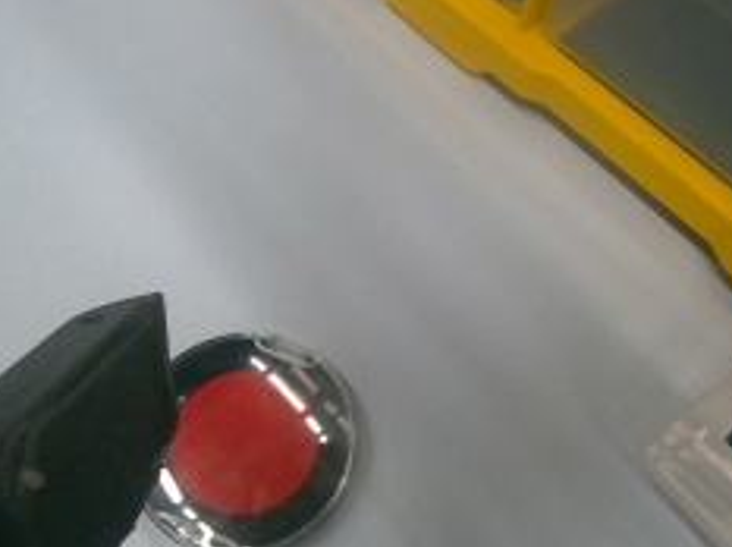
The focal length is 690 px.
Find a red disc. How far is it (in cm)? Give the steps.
Location: (243, 447)
Endpoints: (243, 372), (243, 513)
Apparent size = 513 - 372 = 141 px
Actual size ~ 3.8 cm
Depth = focal length * actual size / apparent size = 690 * 3.8 / 141 = 18.6 cm
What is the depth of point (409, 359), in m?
0.209
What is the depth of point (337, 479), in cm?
18.3
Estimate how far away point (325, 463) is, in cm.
18.5
